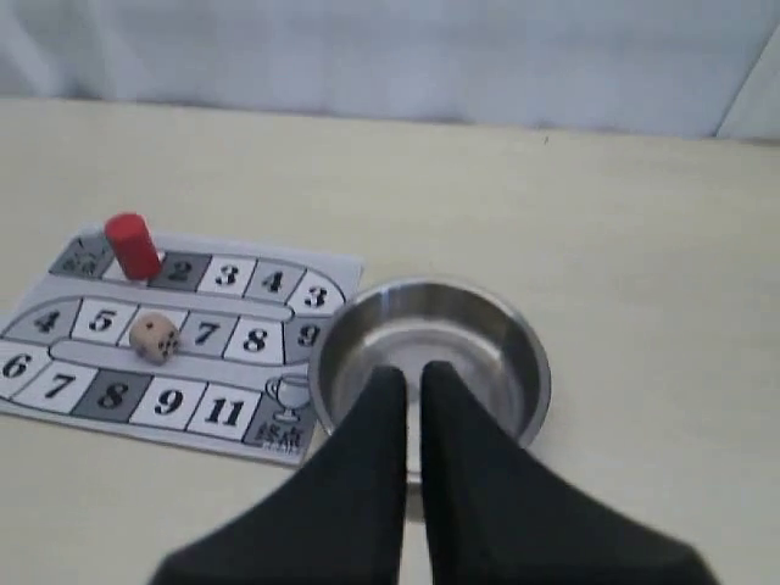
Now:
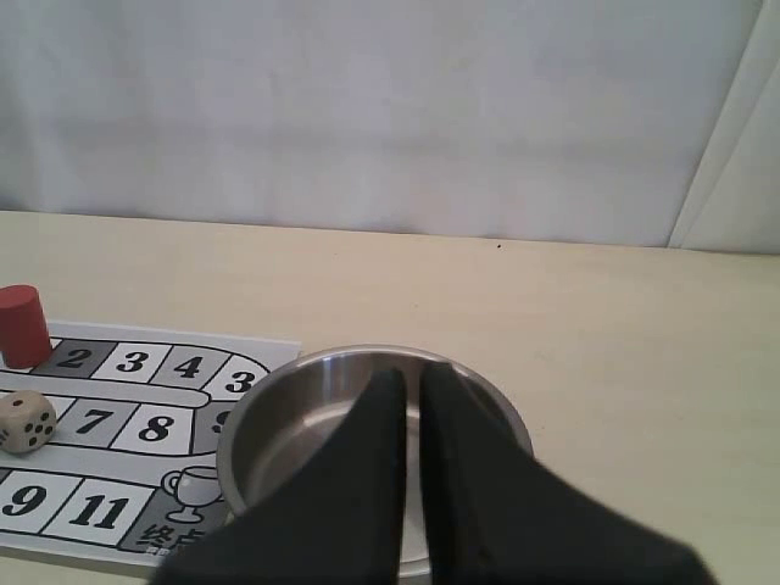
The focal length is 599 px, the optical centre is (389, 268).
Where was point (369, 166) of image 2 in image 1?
[422, 61]
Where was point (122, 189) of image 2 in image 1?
[186, 82]
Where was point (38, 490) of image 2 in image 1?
[176, 393]
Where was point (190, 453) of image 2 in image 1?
[284, 363]
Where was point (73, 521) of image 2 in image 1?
[207, 419]
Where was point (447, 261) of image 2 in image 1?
[496, 157]
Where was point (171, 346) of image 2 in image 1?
[256, 260]
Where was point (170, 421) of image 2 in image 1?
[264, 333]
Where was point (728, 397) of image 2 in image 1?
[736, 311]
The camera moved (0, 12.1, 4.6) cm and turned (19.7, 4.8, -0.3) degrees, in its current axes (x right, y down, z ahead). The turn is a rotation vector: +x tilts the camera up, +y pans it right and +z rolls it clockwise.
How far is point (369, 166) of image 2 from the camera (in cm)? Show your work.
In image 1: (422, 61)
Lens distortion: small
With the camera's turn undone = (422, 61) rotated by (-19.7, -4.8, 0.3) degrees = (371, 275)
Shift in y = 275 − 166 = 109 px
Pixels from centre = 275 − 268 = 7 px
Depth = (focal length × move down − pixels from centre × move ahead) / shift = (599 × 12.1 − 7 × 4.6) / 109 = (7247.9 − 32.2) / 109 = 7215.7 / 109 = 66.2 cm
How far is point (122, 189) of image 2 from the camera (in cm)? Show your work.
In image 1: (186, 82)
Lens distortion: small
With the camera's turn undone = (186, 82) rotated by (-19.7, -4.8, 0.3) degrees = (139, 290)
Shift in y = 290 − 189 = 101 px
Pixels from centre = 290 − 268 = 22 px
Depth = (focal length × move down − pixels from centre × move ahead) / shift = (599 × 12.1 − 22 × 4.6) / 101 = (7247.9 − 101.2) / 101 = 7146.7 / 101 = 70.8 cm
